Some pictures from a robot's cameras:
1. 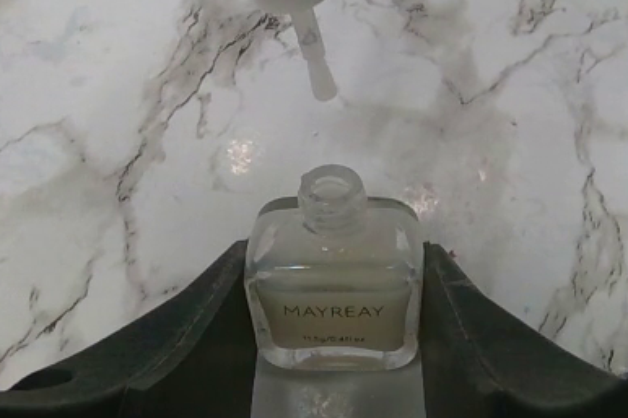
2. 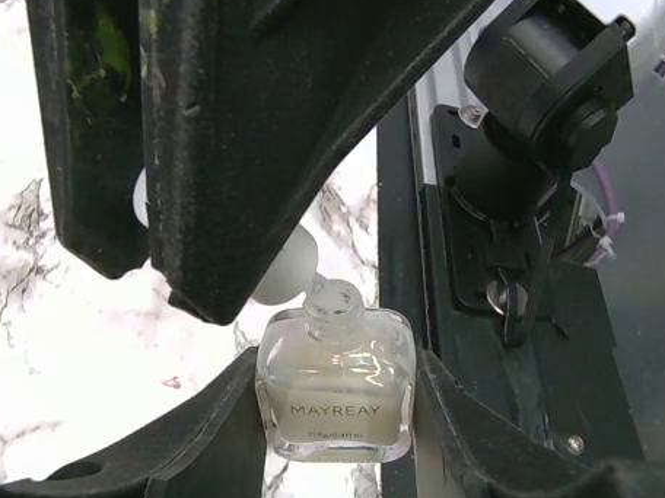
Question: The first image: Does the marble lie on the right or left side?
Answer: right

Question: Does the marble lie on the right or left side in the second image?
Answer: left

